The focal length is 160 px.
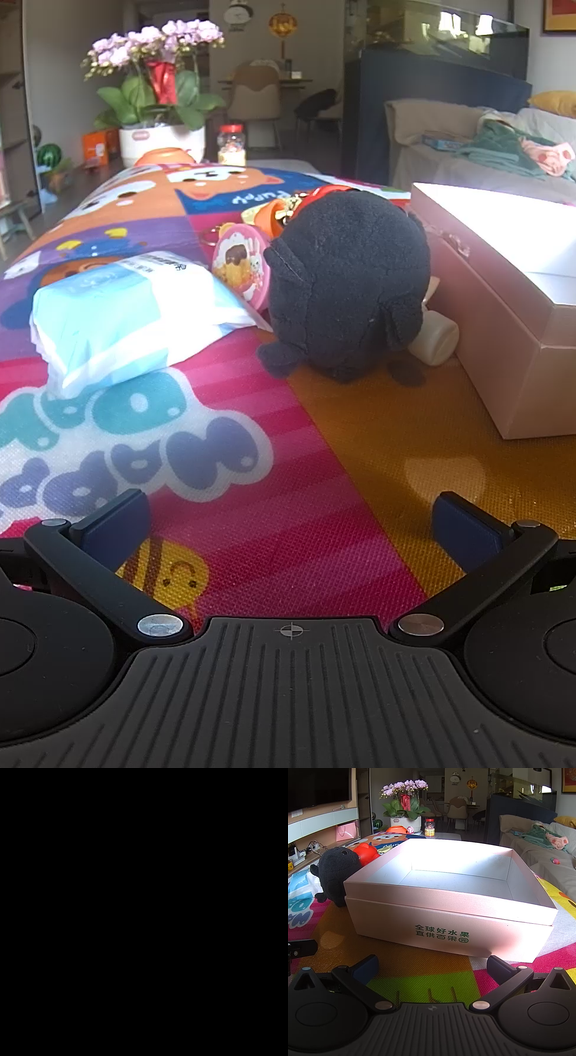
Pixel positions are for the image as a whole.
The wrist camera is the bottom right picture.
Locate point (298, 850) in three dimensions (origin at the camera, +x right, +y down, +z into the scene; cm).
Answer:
(-165.4, -78.7, 143.7)

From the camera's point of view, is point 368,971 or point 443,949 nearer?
point 368,971

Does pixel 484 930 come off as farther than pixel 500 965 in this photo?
Yes

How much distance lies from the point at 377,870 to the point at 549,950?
0.235m

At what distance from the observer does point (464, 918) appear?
0.427ft

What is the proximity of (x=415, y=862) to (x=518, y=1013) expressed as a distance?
0.304 meters

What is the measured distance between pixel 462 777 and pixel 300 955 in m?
6.024

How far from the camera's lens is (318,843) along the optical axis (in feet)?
5.572

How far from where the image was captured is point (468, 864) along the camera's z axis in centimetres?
29.1

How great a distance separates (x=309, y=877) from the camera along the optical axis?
0.230 meters

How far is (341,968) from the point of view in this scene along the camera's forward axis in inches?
3.37

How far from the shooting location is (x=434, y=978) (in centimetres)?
14.0

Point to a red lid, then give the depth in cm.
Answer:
(429, 820), 116.5 cm

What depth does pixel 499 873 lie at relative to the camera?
28.7cm

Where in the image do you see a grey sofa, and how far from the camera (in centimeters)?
(563, 865), 74.9 centimeters

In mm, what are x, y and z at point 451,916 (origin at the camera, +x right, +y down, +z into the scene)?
(16, 3, 131)

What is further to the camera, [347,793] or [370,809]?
[370,809]

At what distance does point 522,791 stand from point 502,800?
0.491m

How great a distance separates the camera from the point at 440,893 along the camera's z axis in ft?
0.405

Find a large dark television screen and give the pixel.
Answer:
(301, 790)
